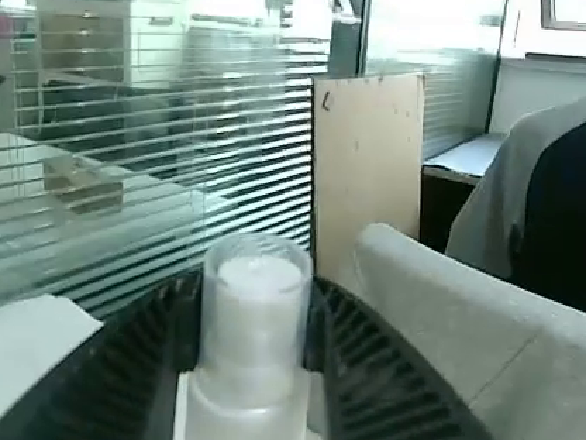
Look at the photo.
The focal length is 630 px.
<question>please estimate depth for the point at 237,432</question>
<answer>13.5 cm.</answer>
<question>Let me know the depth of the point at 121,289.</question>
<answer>90.5 cm.</answer>
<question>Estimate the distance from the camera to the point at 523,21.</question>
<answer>197.1 cm.</answer>
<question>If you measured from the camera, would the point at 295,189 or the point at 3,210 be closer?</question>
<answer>The point at 3,210.</answer>
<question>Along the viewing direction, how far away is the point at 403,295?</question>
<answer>50.5 cm.</answer>
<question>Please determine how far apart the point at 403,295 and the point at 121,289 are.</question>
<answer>52.0 cm.</answer>
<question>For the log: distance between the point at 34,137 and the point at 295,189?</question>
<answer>55.4 cm.</answer>
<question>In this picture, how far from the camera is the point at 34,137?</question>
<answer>74.5 cm.</answer>
